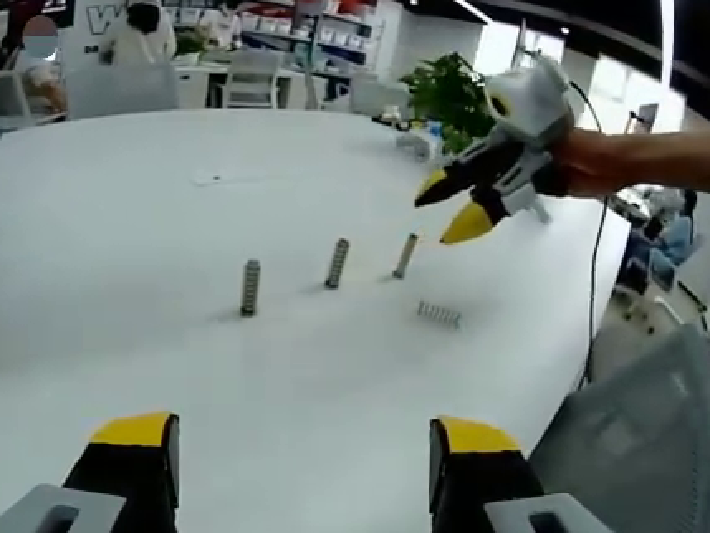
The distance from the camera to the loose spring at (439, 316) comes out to 393 mm.
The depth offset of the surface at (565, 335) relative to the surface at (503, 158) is 107 mm.
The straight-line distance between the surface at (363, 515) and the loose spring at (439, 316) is 245 mm.
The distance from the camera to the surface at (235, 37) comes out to 3709 mm.
